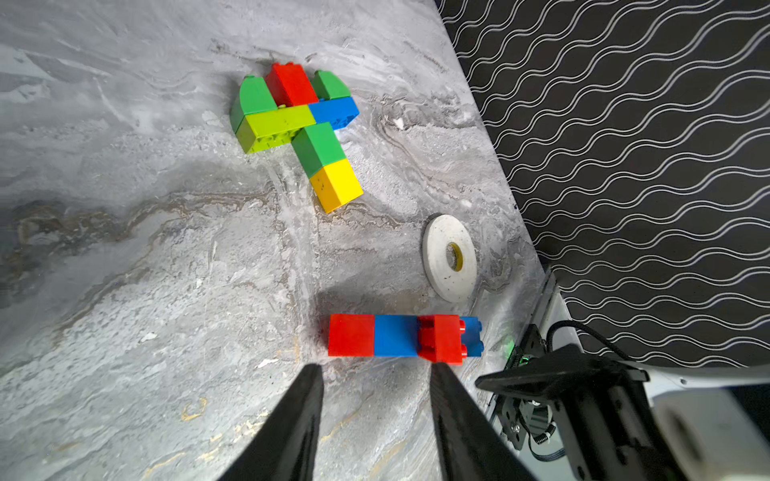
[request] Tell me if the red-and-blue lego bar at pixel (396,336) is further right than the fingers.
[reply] yes
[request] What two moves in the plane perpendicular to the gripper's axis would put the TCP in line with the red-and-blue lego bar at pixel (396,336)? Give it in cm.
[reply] right: 1.5cm; down: 9.4cm
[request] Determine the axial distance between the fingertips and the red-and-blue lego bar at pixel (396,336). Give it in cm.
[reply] 10.5cm
